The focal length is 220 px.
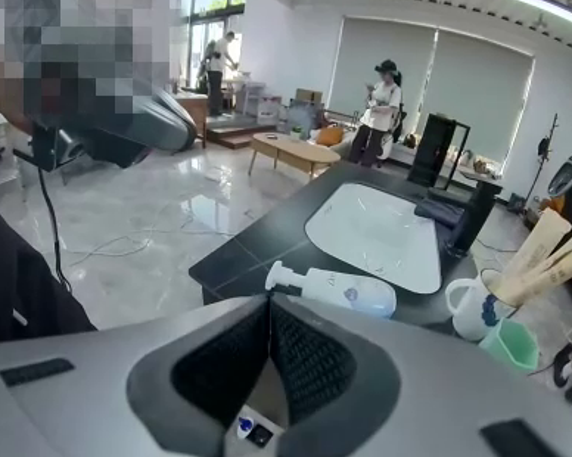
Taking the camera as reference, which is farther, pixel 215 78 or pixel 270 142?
pixel 215 78

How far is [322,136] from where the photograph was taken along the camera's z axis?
3313mm

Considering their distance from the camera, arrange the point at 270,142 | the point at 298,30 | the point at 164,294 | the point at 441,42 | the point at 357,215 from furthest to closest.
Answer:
the point at 298,30
the point at 441,42
the point at 270,142
the point at 164,294
the point at 357,215

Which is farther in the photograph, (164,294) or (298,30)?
(298,30)

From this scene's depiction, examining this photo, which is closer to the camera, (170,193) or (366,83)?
(170,193)

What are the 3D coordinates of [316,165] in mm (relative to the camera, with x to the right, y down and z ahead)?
(274, -550, 1910)

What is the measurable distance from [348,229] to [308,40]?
4321 millimetres

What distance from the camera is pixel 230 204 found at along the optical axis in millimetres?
1876

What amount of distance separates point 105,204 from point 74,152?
1.860 metres

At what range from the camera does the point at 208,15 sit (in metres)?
3.165

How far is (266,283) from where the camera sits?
1.058 ft

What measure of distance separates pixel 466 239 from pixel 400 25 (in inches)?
166.59

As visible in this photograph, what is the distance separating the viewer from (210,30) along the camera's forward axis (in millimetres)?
3329

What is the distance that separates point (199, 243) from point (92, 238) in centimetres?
74.8

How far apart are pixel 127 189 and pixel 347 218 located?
195.8 cm

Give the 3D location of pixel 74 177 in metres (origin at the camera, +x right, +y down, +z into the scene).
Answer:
(-2.159, -0.417, 1.686)

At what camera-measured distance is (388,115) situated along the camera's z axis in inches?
91.85

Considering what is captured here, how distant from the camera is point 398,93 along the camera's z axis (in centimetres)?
217.4

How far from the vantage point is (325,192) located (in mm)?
625

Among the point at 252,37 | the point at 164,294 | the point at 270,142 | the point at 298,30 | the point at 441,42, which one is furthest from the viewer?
the point at 252,37

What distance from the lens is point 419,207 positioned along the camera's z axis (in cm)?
63.4

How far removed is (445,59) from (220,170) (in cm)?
395.2

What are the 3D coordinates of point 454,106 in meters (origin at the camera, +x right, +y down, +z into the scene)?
(2.863, -1.875, 2.844)
